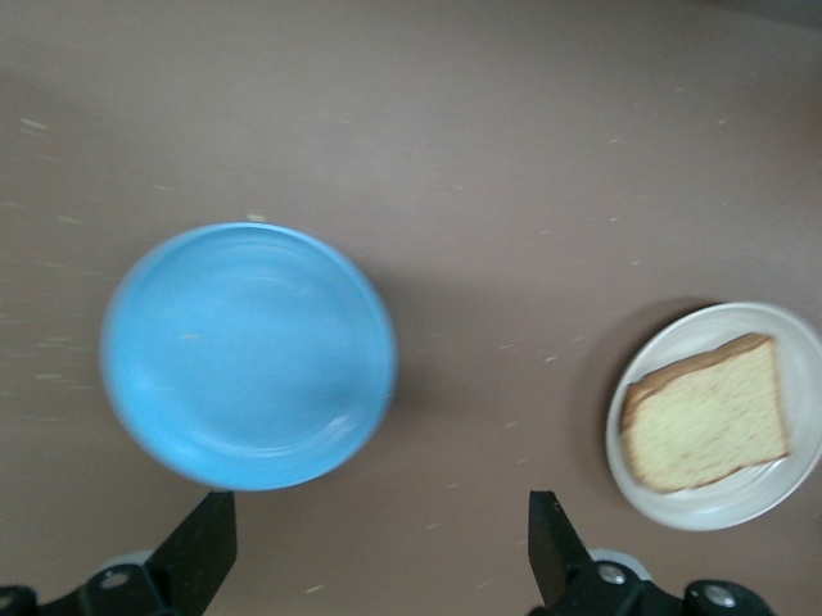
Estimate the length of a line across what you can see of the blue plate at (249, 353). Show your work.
Physical span ≈ 19.8 cm
Edges: (249, 223), (249, 489)
Span in pixels = 489 - 223 = 266 px
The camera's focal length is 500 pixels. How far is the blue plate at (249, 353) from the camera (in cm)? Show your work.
Distance from the camera = focal length × physical span / span in pixels = 500 × 19.8 / 266 = 37.2 cm
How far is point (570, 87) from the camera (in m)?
0.362
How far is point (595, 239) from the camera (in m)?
0.385
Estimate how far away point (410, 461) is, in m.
0.406
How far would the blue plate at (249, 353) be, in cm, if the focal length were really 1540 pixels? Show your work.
Distance from the camera = focal length × physical span / span in pixels = 1540 × 19.8 / 266 = 114.6 cm
